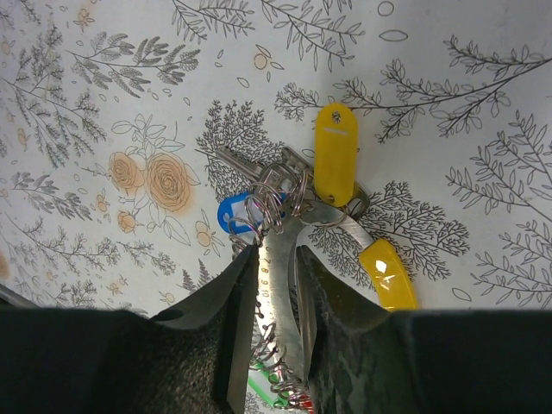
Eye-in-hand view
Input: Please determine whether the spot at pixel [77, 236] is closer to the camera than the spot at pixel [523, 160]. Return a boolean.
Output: False
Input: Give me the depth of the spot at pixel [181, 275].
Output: 241 millimetres.
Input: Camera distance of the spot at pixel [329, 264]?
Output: 185 millimetres.
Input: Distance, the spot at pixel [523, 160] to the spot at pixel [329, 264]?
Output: 100 millimetres.
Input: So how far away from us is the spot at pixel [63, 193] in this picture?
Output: 278 millimetres.
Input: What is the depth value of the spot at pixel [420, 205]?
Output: 155 millimetres.
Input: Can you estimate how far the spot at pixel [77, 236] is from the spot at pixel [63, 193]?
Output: 38 millimetres.
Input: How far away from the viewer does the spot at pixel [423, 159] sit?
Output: 149 millimetres.
